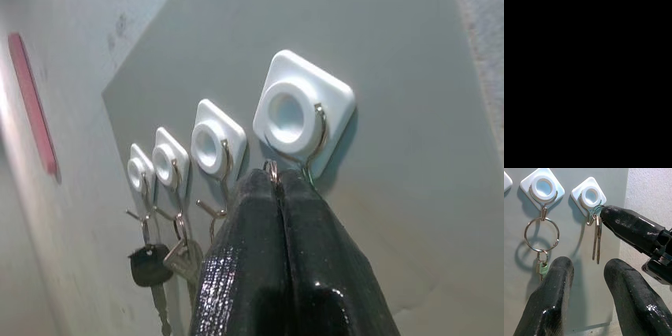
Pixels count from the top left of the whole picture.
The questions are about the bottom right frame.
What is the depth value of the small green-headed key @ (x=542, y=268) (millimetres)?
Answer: 173 millimetres
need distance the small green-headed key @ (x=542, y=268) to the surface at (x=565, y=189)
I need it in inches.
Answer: 4.1 inches
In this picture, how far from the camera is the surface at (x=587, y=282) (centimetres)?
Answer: 21.5 centimetres
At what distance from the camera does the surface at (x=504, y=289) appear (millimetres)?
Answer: 166 millimetres
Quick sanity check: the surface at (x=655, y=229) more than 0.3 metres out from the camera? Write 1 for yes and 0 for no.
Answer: 0
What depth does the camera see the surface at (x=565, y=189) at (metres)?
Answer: 0.177 metres
